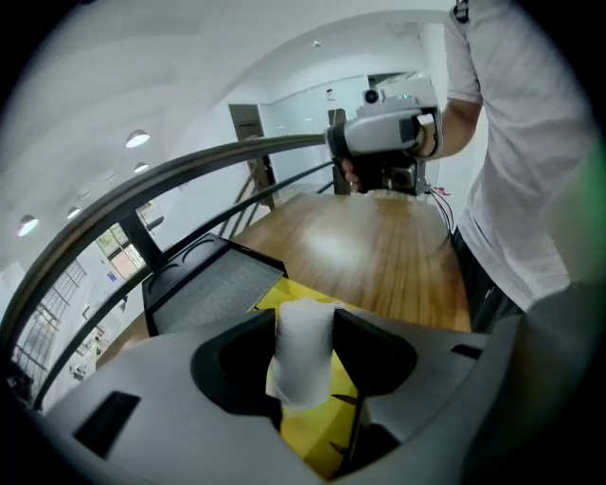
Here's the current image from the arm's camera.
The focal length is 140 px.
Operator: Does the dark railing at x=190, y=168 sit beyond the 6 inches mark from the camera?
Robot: Yep.
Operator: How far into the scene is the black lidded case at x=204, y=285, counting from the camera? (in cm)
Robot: 20 centimeters.
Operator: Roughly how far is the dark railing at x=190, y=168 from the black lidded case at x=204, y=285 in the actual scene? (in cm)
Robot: 35 centimeters.
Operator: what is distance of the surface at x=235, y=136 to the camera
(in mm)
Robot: 2795 millimeters.
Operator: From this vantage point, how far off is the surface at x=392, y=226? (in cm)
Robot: 34 centimeters.
